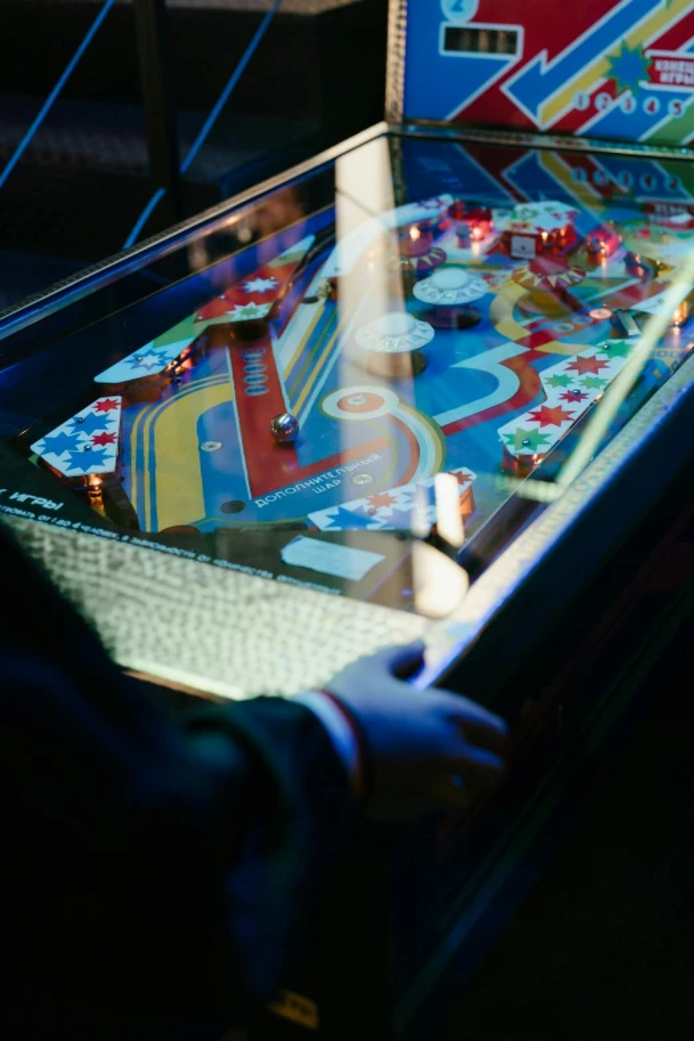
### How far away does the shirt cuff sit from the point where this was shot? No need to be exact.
92 cm.

